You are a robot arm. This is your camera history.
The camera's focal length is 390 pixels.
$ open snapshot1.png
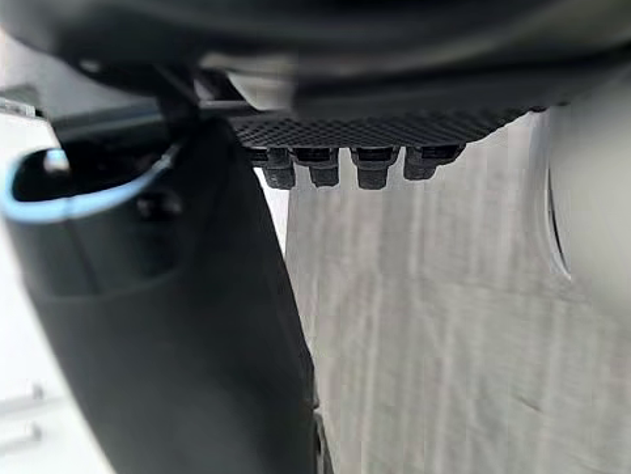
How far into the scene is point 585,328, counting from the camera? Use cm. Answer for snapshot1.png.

54.5 centimetres

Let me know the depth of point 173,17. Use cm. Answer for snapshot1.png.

4.7 centimetres

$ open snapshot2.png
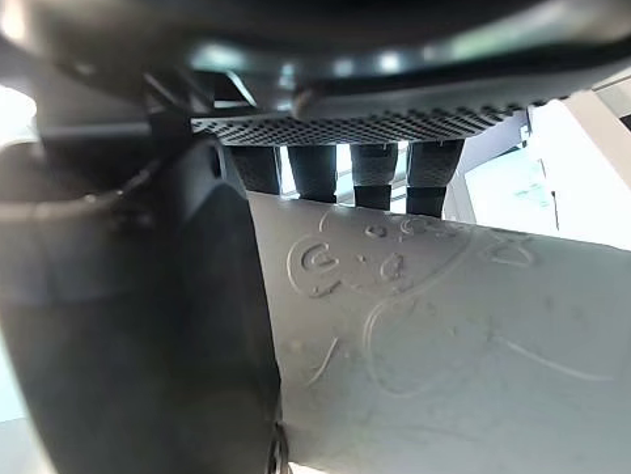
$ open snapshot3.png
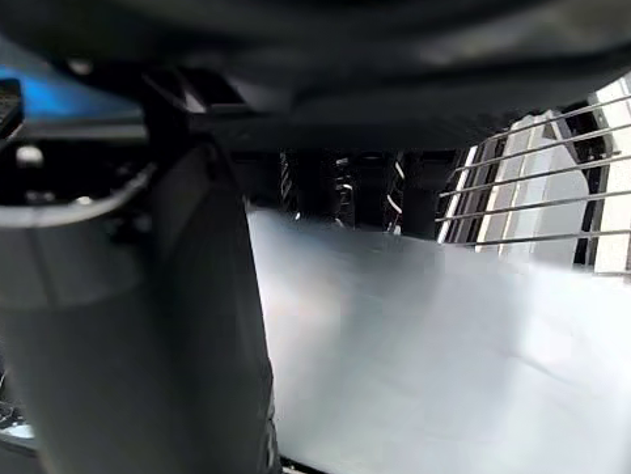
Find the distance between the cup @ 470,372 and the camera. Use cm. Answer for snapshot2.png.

7.6 centimetres

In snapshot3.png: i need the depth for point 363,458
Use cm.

9.7 centimetres

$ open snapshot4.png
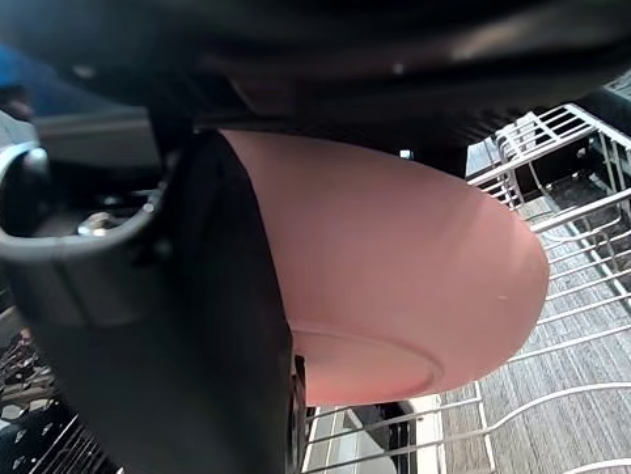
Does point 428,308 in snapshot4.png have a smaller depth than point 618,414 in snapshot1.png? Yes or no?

yes

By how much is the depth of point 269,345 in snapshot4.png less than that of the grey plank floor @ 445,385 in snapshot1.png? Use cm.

62.1 centimetres

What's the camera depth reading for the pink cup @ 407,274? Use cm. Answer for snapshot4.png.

8.8 centimetres

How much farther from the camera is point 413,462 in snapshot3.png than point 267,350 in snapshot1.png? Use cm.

3.2 centimetres

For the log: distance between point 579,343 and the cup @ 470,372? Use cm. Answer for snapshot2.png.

2.2 centimetres

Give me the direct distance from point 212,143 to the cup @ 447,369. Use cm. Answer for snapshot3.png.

7.7 centimetres

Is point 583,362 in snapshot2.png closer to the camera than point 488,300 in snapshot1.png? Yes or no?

yes

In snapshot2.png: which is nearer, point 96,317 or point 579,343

point 96,317

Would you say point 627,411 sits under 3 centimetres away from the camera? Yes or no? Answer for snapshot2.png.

no

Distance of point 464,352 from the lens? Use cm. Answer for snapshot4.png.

10.4 centimetres

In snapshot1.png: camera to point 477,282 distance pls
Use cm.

65.4 centimetres

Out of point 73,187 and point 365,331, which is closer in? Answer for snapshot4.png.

point 73,187

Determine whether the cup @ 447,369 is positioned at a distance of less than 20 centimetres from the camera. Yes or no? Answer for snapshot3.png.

yes

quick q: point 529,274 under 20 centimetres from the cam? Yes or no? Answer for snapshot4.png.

yes

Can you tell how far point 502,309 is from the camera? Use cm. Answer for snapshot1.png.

62.6 centimetres

